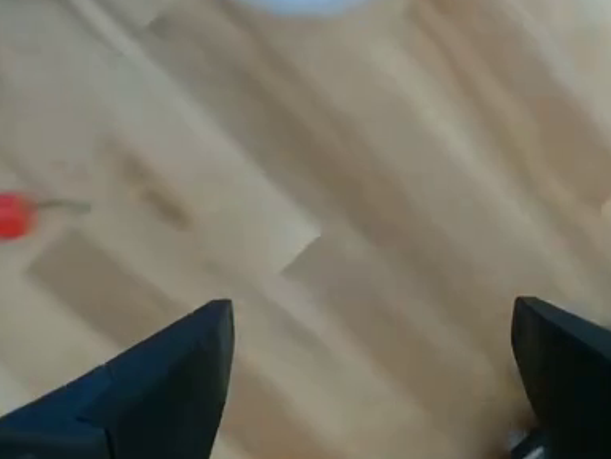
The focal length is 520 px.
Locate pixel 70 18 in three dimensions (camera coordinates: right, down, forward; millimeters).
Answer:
(-121, -109, 270)

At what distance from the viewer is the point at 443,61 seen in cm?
29.3

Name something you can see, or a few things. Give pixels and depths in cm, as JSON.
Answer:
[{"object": "small red cherry", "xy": [2, 215], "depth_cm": 28.5}]

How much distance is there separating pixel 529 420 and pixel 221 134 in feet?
0.89

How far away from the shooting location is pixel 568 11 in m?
0.30

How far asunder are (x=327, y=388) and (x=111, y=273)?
147 millimetres

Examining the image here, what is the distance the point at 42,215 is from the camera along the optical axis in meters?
0.29

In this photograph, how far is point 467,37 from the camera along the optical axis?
29.0 cm

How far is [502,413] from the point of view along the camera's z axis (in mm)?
336

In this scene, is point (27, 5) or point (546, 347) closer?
point (546, 347)

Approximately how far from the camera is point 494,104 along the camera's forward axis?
302 millimetres

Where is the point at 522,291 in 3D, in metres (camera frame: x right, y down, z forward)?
(0.138, 0.039, 0.321)

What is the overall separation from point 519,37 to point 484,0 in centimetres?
3.0

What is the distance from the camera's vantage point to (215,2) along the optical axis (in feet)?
0.90

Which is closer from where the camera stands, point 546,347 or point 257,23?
point 546,347

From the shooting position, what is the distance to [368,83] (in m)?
0.29

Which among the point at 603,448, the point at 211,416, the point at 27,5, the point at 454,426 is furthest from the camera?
the point at 454,426

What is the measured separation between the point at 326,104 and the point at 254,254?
0.10m
